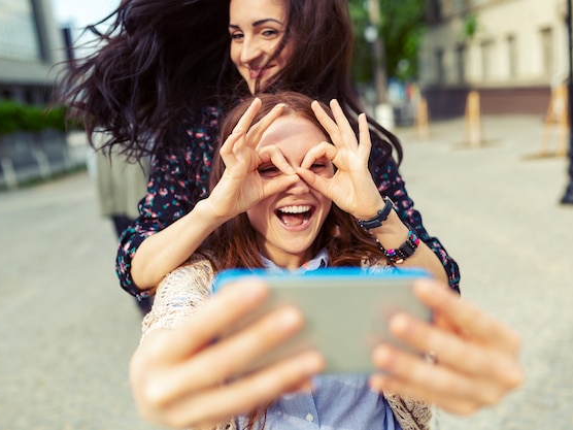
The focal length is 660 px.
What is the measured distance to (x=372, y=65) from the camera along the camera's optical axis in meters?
29.8

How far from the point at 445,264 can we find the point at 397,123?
27.5 metres

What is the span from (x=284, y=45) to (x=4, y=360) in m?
3.47

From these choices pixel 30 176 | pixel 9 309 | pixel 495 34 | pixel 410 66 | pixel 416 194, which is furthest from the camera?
pixel 410 66

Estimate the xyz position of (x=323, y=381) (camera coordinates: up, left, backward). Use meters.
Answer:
(-0.40, -0.09, -1.59)

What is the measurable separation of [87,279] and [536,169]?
738 cm

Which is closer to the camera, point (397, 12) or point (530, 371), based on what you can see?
point (530, 371)

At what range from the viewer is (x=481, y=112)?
2733cm

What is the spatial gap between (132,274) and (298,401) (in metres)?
0.54

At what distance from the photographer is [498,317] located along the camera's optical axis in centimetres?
432

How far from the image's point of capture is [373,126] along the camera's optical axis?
204 cm

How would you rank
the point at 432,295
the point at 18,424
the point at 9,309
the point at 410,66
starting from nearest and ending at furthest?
the point at 432,295 → the point at 18,424 → the point at 9,309 → the point at 410,66

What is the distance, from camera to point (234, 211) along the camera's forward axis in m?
1.45

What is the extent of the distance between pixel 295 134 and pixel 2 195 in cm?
1660

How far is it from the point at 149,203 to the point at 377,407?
828 millimetres

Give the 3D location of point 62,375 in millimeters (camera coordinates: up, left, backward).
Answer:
(-1000, 1394, -4142)

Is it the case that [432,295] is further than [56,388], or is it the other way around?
[56,388]

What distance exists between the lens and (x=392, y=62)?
33608 mm

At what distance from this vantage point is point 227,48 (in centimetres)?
233

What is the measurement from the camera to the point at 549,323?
417 cm

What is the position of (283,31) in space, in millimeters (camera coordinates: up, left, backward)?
(573, 8, -2072)

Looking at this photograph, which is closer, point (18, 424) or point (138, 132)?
point (138, 132)

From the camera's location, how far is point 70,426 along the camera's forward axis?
3.47 m
